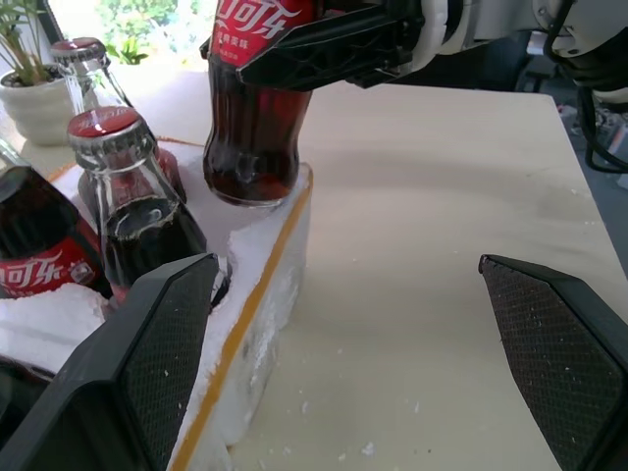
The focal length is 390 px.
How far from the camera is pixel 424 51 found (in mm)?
174

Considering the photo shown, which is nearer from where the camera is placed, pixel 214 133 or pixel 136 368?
pixel 136 368

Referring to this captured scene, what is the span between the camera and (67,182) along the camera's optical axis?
0.837 feet

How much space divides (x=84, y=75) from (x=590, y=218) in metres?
0.436

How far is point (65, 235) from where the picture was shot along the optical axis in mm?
197

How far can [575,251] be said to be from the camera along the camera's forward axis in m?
0.341

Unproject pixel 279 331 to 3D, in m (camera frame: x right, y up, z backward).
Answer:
(-0.024, -0.066, -0.273)

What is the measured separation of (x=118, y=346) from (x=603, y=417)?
3.03 inches

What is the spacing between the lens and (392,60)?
0.174 m

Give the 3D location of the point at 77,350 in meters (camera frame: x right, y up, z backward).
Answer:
(-0.038, -0.018, -0.062)

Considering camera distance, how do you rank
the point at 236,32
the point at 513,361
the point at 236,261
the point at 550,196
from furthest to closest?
the point at 550,196
the point at 236,261
the point at 236,32
the point at 513,361

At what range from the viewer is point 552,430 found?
0.072 meters

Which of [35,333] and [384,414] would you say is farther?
[384,414]

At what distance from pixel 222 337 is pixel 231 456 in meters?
0.099

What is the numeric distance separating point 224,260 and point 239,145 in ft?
0.204

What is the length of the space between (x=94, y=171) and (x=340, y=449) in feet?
0.643

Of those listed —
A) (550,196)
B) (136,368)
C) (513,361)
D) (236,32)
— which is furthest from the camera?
(550,196)

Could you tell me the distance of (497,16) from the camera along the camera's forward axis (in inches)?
8.58

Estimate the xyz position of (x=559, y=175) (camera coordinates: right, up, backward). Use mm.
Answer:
(277, 70, -431)

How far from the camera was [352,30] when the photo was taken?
0.516 ft

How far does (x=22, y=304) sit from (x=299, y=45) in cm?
18.3

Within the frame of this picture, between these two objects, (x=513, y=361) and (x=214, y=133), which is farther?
(x=214, y=133)

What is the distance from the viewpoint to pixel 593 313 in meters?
0.067
